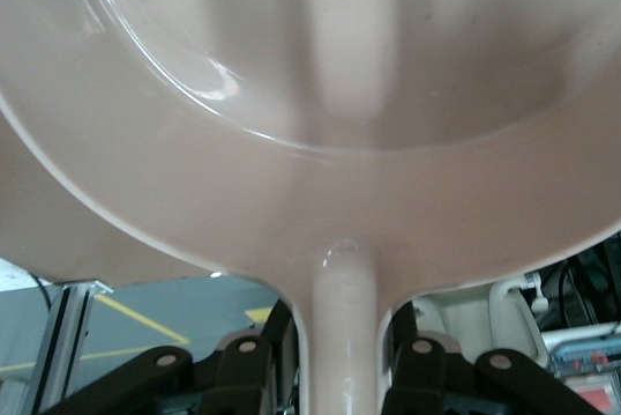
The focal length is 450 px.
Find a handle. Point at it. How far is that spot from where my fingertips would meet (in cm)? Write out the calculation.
Where the fingertips would meet: pixel (344, 328), depth ≈ 16.4 cm
Handle: pixel (345, 339), depth ≈ 12.5 cm
Ahead = object depth - fingertip depth = 12.5 - 16.4 = -3.9 cm
Right of the fingertips ≈ 0.3 cm
Down from the fingertips ≈ -1.2 cm
Total distance = √(ahead² + right² + down²) = √((-3.9)² + 0.3² + (-1.2)²) = 4.1 cm
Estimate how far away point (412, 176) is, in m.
0.17
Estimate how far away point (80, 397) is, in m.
0.10
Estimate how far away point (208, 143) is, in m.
0.16
